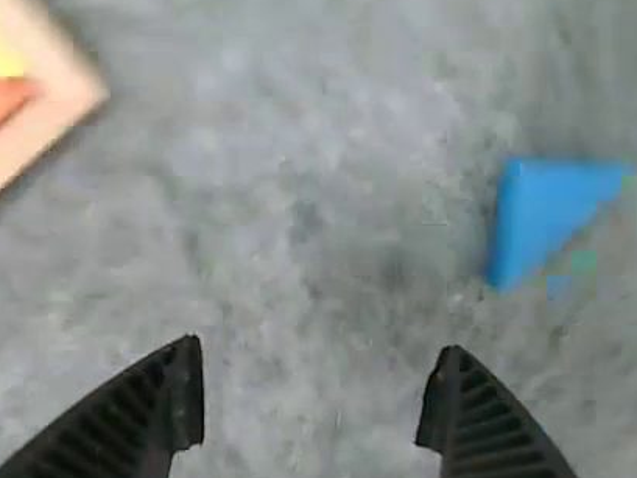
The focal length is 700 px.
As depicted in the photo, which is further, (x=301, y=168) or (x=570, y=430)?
(x=570, y=430)

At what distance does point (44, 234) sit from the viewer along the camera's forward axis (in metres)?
0.17

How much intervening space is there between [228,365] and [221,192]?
0.05 meters

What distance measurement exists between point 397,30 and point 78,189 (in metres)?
0.09

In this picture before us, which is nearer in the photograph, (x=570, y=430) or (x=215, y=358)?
(x=215, y=358)

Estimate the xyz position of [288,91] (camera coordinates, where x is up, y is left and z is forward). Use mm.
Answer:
(37, 7, 176)

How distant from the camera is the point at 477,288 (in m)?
0.20

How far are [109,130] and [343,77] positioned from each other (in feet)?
0.20

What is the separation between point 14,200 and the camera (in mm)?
167

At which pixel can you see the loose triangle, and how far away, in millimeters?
[545,212], 191 millimeters

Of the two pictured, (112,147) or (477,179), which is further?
(477,179)

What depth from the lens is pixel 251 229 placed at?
182 mm

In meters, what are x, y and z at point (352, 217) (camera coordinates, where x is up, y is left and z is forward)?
(0.006, -0.009, 0.188)

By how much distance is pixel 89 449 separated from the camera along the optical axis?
96mm

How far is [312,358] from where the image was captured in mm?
195

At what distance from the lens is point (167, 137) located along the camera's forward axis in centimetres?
17.2

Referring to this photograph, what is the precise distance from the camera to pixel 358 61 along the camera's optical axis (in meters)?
0.18

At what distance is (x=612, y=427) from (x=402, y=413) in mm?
68
